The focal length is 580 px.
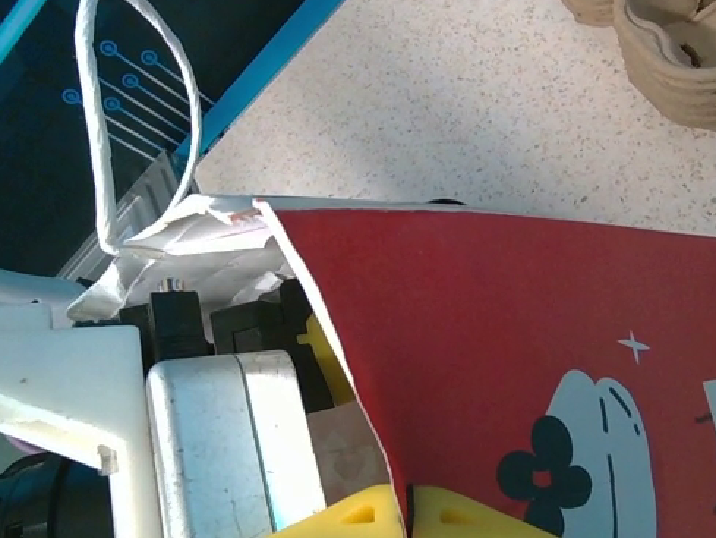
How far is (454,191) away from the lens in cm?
48.1

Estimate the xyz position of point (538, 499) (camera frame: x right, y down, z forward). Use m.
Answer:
(0.033, 0.042, 0.101)

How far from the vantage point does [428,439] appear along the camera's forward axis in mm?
94

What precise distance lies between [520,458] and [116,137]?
752mm

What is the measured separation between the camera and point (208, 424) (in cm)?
9.0

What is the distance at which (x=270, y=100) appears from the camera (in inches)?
26.78

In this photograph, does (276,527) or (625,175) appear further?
(625,175)

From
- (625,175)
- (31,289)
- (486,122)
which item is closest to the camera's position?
(625,175)

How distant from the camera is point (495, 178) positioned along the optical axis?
461mm

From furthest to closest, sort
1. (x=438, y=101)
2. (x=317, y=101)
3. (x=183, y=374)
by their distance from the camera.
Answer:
(x=317, y=101), (x=438, y=101), (x=183, y=374)

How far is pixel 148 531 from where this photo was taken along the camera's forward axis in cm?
8.5

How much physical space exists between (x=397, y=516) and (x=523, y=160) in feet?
1.357

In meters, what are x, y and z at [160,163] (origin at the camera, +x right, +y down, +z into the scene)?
(-0.258, -0.137, 0.780)

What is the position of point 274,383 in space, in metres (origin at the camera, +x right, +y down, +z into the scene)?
(-0.014, 0.019, 0.097)

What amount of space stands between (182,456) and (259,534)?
0.054 ft

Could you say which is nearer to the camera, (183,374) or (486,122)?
(183,374)

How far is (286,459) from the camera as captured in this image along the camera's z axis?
3.58 inches

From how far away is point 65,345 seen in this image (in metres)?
0.096

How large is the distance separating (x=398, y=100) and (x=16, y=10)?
39.9 cm

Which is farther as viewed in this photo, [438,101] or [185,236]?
[438,101]

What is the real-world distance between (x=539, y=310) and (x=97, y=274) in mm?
764

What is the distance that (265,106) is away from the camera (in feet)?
2.240
